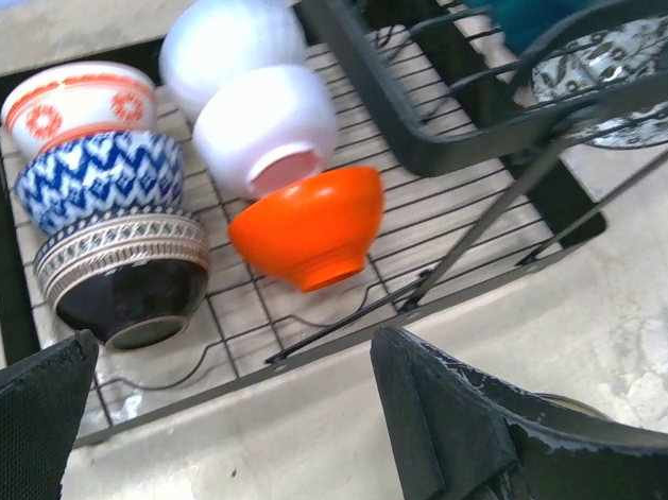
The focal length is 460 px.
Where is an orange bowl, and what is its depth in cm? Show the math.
Pixel: (304, 233)
Endpoints: (246, 260), (383, 205)
Span in the image = √((383 - 246)² + (260 - 205)²) = 148 px
Real span ≈ 9.4 cm
Depth = focal length × real span / span in the image = 460 × 9.4 / 148 = 29.2 cm
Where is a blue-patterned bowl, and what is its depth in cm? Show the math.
Pixel: (110, 170)
Endpoints: (16, 196), (182, 160)
Span in the image = √((182 - 16)² + (196 - 160)²) = 170 px
Real span ≈ 10.7 cm
Depth = focal length × real span / span in the image = 460 × 10.7 / 170 = 29.0 cm
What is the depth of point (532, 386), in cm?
33.6
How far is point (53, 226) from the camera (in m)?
0.283
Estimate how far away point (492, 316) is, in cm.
35.8
